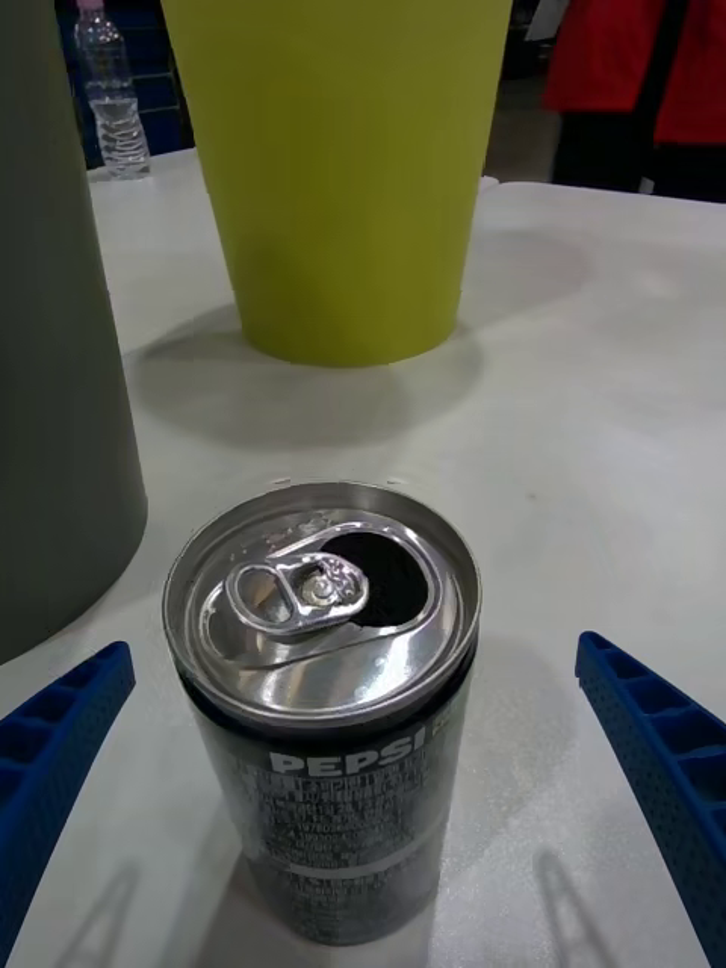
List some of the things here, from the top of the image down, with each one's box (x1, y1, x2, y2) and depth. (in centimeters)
clear plastic bottle: [74, 0, 150, 178], 79.3 cm
yellow-green cup: [163, 0, 510, 366], 29.2 cm
gray cup: [0, 0, 147, 662], 20.4 cm

